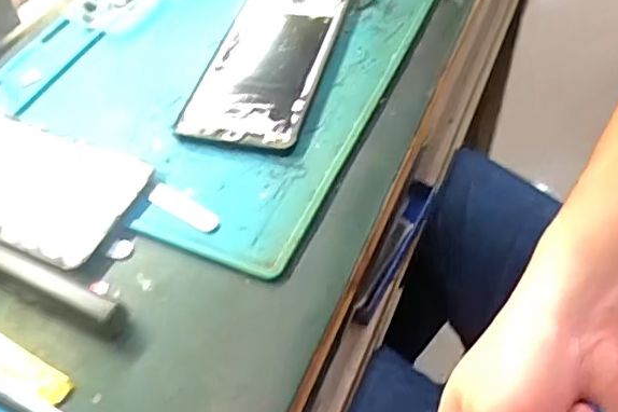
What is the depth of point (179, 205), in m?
0.327
